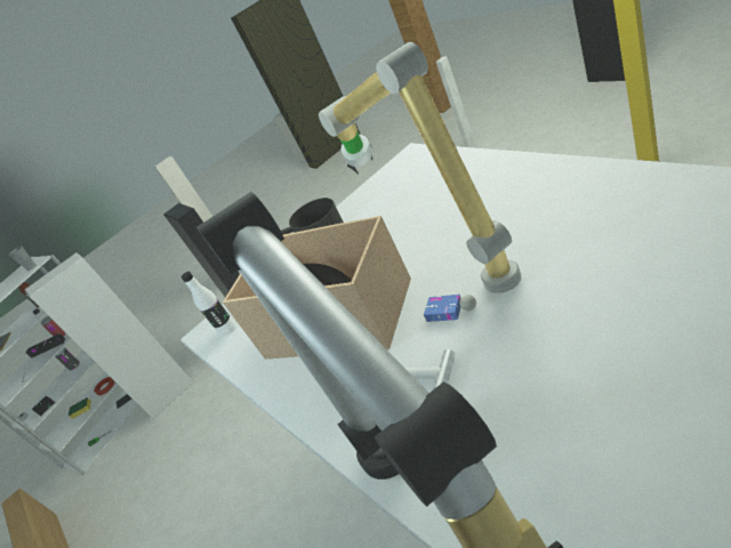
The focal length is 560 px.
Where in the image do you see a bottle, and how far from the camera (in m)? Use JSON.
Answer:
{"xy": [210, 306], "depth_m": 1.642}

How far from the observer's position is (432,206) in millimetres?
1797

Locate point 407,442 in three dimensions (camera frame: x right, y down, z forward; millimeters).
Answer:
(41, 167, 555)

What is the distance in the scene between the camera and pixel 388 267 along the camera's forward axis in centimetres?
142.8

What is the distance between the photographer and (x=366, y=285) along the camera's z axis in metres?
1.302

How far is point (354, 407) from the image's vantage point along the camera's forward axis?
1.004 meters

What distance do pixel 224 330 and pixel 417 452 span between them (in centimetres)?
123.9

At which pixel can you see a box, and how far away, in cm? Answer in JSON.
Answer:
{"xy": [442, 308], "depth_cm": 136.4}

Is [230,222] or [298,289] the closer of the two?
[298,289]

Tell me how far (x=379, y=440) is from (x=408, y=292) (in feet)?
3.112

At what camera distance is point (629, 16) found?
7.987 ft

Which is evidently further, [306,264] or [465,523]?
[306,264]

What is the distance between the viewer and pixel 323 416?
1.289 meters

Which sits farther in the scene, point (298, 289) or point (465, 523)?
point (298, 289)

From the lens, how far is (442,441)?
1.812ft

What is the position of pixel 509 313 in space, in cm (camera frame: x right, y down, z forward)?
(33.4, 9.1, 129.7)

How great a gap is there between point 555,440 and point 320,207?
1.209 m

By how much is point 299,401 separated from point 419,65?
2.658ft

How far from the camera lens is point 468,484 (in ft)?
1.849
